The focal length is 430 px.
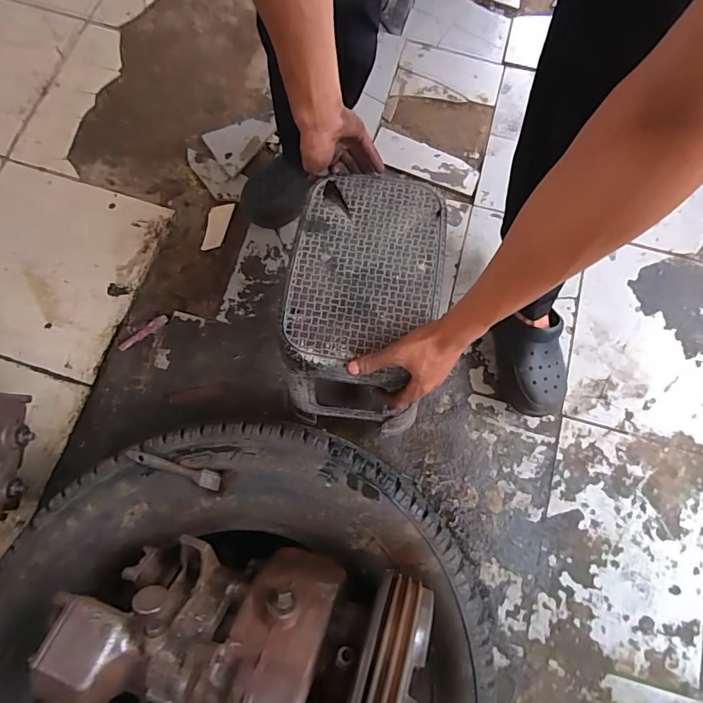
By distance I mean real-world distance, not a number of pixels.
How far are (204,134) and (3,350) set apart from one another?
0.602 m

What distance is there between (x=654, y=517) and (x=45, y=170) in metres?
1.390

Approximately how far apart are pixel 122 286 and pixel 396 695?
82.6 centimetres

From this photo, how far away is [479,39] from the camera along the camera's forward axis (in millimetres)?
1057

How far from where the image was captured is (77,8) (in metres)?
1.038

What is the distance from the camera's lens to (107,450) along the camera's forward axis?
0.761m

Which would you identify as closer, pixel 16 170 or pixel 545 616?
pixel 545 616

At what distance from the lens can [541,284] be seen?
34.7 centimetres

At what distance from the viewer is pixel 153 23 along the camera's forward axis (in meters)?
1.054

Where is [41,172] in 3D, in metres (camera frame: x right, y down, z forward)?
(-0.661, -0.381, 0.921)

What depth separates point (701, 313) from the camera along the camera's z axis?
2.885 ft

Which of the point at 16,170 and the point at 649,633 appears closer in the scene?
the point at 649,633

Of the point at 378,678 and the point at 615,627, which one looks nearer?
the point at 378,678

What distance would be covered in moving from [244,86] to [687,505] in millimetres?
1253

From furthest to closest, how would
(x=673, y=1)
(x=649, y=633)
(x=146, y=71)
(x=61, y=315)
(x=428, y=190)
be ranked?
(x=146, y=71) > (x=61, y=315) > (x=649, y=633) > (x=428, y=190) > (x=673, y=1)

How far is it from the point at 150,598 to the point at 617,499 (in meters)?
0.775

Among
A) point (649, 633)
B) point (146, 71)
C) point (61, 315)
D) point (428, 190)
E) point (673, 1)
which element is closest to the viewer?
point (673, 1)

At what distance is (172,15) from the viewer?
1.061m

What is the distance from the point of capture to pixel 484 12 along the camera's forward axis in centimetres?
107.1

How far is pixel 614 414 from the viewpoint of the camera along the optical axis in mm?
825

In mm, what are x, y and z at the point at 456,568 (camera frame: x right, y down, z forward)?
(146, 302, 600)

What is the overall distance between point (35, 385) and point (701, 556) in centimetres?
126.0

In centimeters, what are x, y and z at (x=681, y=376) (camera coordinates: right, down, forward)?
(64.9, 4.9, 84.7)
